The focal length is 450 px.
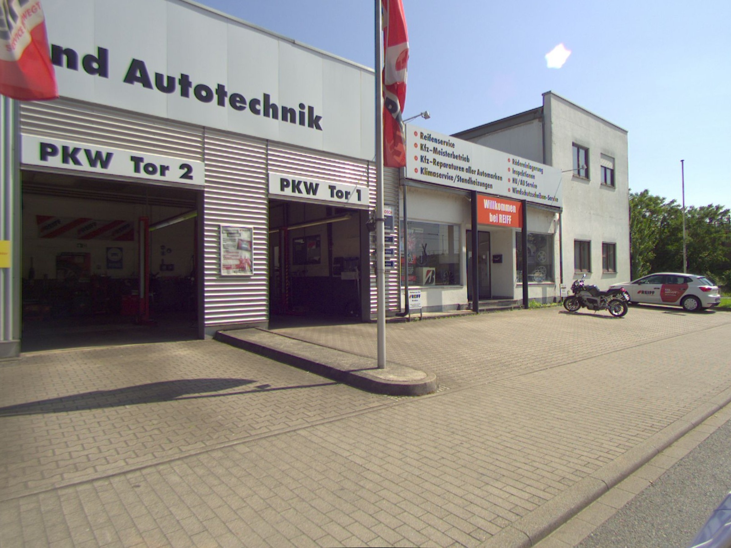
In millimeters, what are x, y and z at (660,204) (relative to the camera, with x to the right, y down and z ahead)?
(27506, -6205, 41351)

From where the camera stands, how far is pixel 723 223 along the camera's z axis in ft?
128

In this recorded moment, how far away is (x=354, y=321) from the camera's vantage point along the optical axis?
12.9 m

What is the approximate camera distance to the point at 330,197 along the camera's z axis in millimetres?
11455

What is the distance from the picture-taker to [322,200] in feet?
37.1

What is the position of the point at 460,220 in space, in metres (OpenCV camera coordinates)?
(3.16, -1.70, 14.88)

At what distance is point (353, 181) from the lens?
12.0m

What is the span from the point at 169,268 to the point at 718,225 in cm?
4384

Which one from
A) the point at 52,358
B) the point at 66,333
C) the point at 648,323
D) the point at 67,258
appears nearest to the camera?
the point at 52,358

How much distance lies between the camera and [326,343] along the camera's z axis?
29.5 feet

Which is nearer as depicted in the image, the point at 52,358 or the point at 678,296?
the point at 52,358

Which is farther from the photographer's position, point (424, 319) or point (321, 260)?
point (321, 260)

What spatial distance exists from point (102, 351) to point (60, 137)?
3663mm

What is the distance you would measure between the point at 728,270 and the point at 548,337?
1674 inches

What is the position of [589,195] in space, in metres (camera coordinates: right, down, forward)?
(10.35, -3.49, 20.62)

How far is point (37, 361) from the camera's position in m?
7.30

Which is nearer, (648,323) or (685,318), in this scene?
(648,323)

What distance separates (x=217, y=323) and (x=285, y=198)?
316 centimetres

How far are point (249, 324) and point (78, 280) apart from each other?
9.48m

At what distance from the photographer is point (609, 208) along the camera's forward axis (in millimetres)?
22033

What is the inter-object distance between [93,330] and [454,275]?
1040 cm

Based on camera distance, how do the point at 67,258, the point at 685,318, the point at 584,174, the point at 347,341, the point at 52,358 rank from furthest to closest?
the point at 584,174
the point at 67,258
the point at 685,318
the point at 347,341
the point at 52,358

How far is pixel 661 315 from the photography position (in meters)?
15.1
